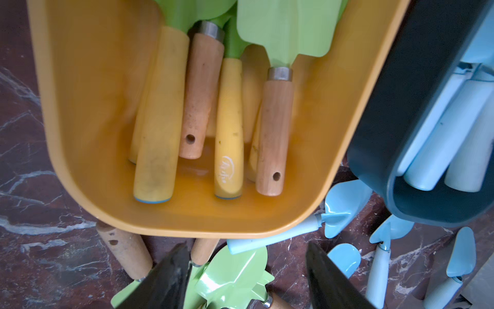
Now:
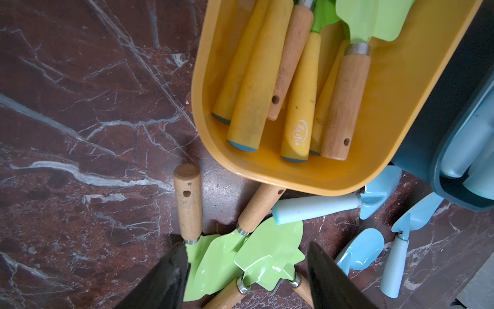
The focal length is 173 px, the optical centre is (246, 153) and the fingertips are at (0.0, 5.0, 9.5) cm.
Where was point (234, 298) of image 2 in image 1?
out of view
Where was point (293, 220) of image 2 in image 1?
[248, 249]
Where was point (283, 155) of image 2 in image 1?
[215, 193]
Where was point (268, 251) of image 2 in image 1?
[228, 278]
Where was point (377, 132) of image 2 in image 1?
[315, 158]
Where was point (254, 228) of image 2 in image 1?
[206, 260]
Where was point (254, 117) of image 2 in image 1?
[152, 168]
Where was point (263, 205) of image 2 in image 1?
[209, 239]
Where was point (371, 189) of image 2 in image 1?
[334, 207]
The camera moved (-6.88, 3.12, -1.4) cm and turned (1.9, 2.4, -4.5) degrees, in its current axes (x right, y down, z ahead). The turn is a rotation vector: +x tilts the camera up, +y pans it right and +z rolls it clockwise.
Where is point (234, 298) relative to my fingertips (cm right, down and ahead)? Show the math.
Same point in image 1: out of view, so can't triangulate
Estimated depth ~ 22.5 cm
Right of the camera ~ -1.5 cm
Down from the camera ~ 17.6 cm
From the fingertips = (right, down, depth) - fingertips = (-1.5, 17.6, 22.5) - (0.0, 5.0, 9.5) = (-1.5, 12.6, 13.0) cm
Would closing now pinch that exact spot? no
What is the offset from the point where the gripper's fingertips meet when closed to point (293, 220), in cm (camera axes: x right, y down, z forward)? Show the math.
Same point in image 1: (248, 249)
Lens distortion: small
Corrected for the turn = (248, 249) rotated by (-1.9, -2.4, 4.5) degrees = (233, 256)
Parallax in x = 233 - 293 = -60 px
Pixels from centre = 233 - 246 = -13 px
Depth = (focal length * move right - pixels from centre * move ahead) / parallax = (173 * (-6.88) - (-13) * (-1.4)) / (-60) = (-1190.24 - 18.2) / (-60) = -1208.44 / (-60) = 20.1 cm
Right of the camera ~ 5.6 cm
Down from the camera ~ 7.3 cm
From the fingertips = (right, down, depth) - fingertips = (5.6, 7.3, 20.1) - (0.0, 5.0, 9.5) = (5.6, 2.3, 10.6) cm
Would closing now pinch that exact spot? no
